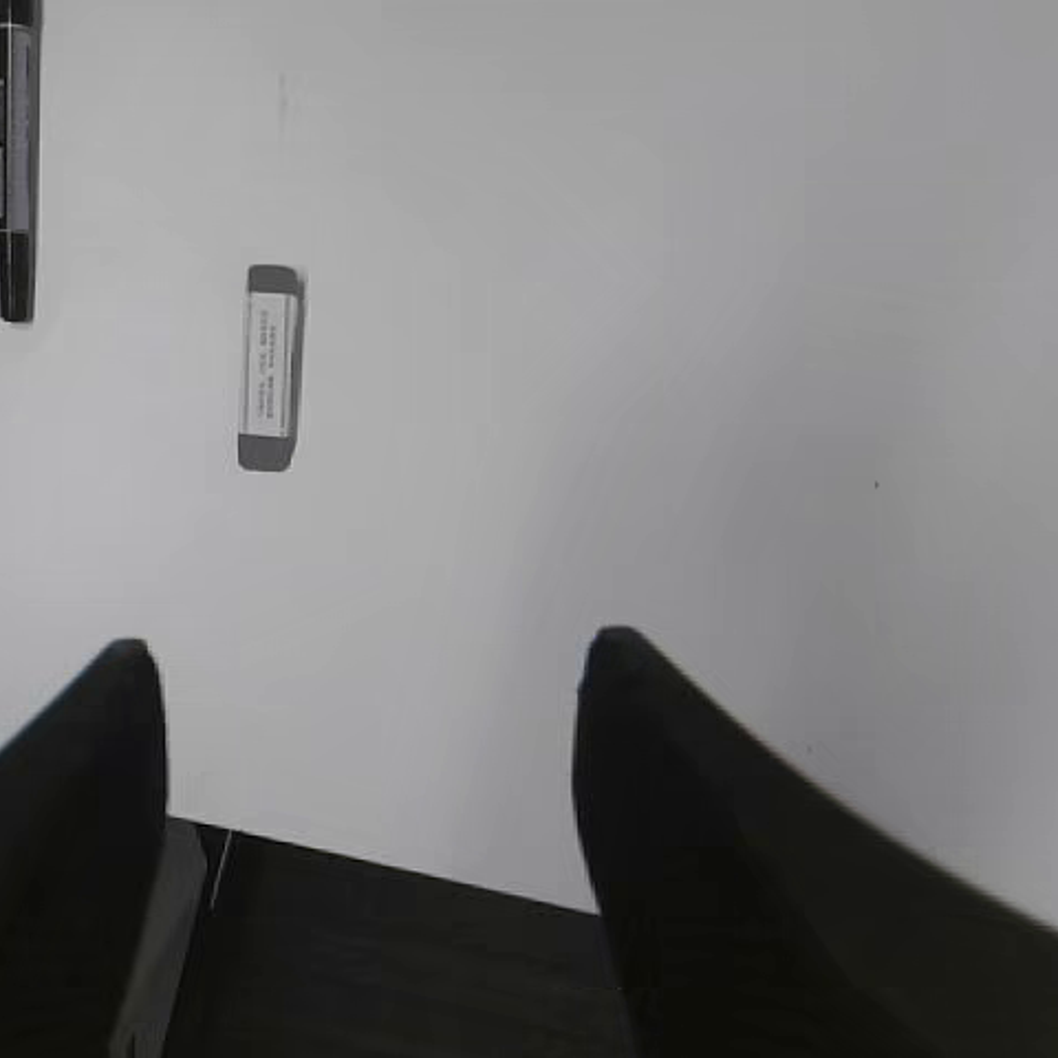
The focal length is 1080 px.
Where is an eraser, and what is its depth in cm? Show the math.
Position in the image: (267, 366)
Edges: (266, 473), (277, 266)
Size in the image = sqrt((277 - 266)**2 + (473 - 266)**2) = 207 px
True size ~ 6.6 cm
Depth = focal length * true size / size in the image = 1080 * 6.6 / 207 = 34.4 cm
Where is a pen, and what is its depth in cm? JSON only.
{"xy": [18, 155], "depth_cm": 33.9}
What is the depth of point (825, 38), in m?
0.34
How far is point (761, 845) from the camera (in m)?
0.08
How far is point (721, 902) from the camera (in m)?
0.08
